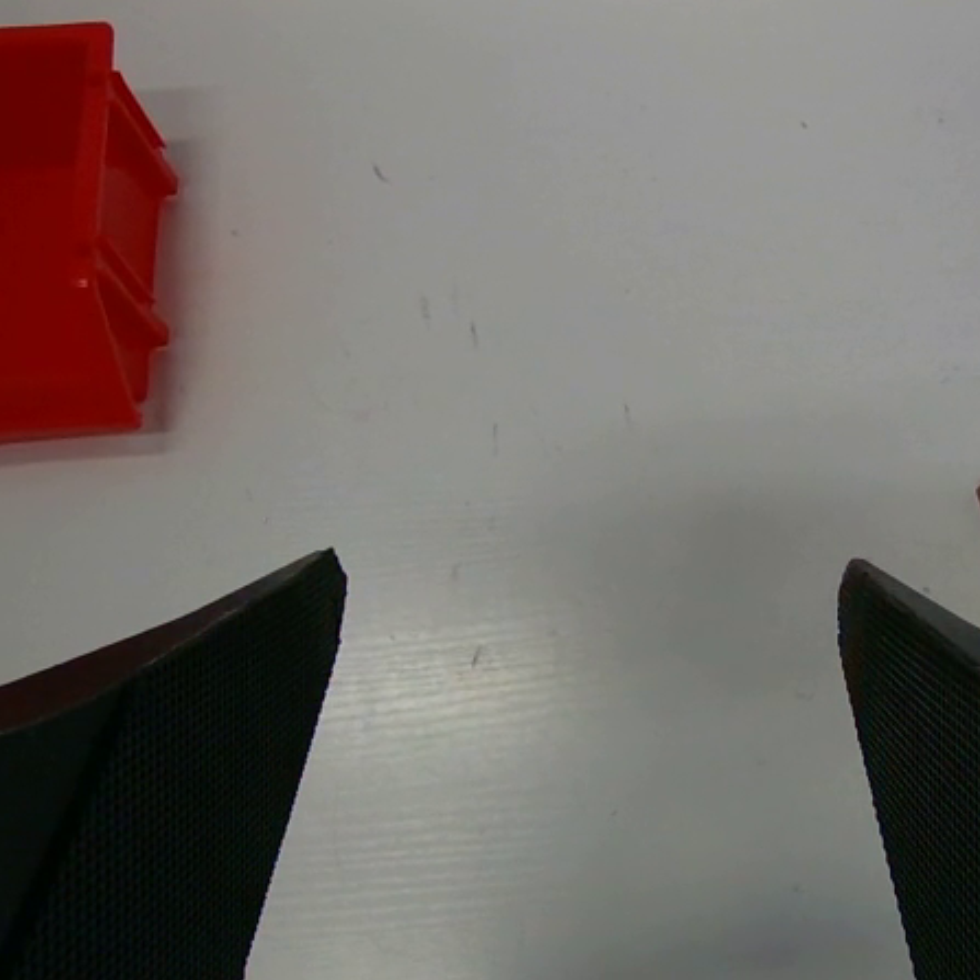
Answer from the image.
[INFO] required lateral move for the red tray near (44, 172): Left.
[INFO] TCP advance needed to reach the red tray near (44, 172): 31.6 cm.
